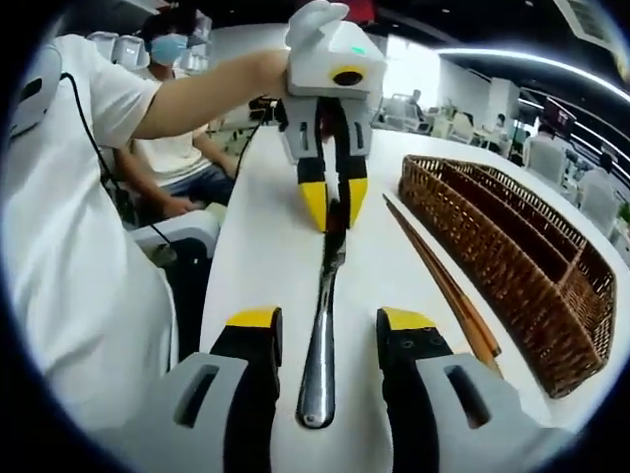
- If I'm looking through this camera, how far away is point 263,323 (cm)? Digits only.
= 9.3
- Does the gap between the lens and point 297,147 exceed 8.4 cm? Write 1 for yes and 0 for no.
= 1
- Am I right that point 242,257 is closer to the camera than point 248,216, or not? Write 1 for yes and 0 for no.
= 1
